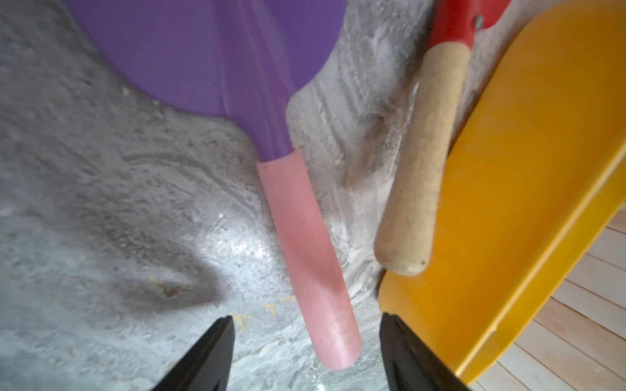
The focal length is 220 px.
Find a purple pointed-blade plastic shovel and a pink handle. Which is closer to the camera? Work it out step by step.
Purple pointed-blade plastic shovel: at (218, 57), depth ≈ 6.1 cm
Pink handle: at (309, 255), depth ≈ 8.4 cm
Depths: 6.1 < 8.4
Closer: purple pointed-blade plastic shovel
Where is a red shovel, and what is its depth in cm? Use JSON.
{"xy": [403, 245], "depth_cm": 8.5}
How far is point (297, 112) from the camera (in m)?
0.084
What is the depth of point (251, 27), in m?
0.061
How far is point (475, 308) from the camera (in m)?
0.107
